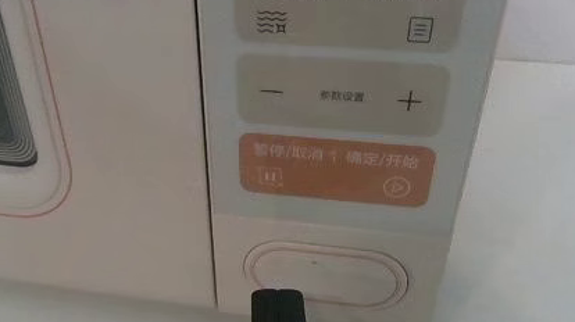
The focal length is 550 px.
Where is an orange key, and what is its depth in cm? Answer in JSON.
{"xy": [334, 170], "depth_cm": 16.9}
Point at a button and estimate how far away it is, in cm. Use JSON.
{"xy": [327, 276], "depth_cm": 19.4}
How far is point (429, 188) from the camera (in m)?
0.167
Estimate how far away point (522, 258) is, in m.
0.257
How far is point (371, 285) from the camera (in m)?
0.193
